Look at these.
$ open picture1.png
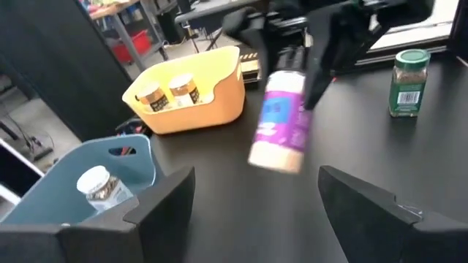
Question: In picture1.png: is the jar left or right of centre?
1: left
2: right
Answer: 2

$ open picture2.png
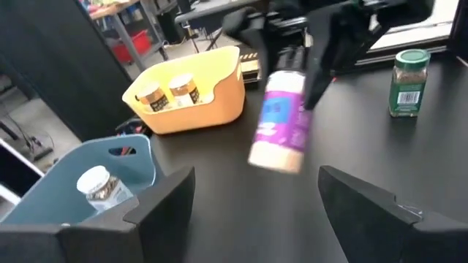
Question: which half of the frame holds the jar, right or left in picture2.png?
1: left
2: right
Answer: 2

